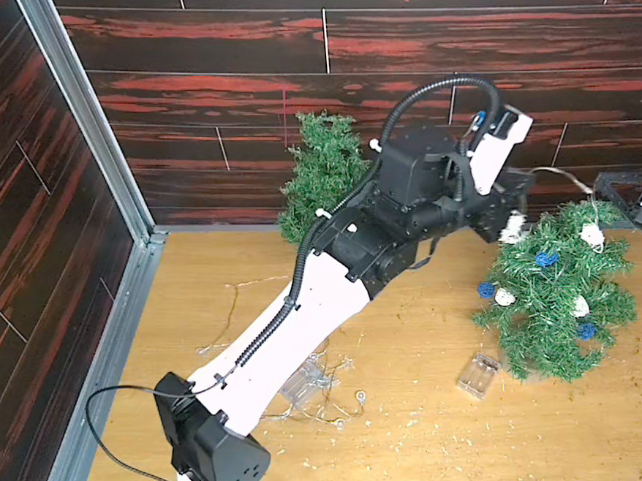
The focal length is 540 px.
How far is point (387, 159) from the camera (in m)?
0.514
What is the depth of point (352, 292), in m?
0.502
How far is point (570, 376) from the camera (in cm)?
84.2
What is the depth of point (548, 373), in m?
0.857
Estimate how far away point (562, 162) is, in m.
1.109
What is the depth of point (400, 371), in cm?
99.0
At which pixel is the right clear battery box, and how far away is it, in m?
(480, 370), 0.984 m
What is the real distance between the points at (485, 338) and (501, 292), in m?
0.183
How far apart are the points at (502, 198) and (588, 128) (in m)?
0.574
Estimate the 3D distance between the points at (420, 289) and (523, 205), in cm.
46.3
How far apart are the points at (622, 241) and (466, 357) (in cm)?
36.3
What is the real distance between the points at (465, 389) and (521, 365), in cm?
14.7
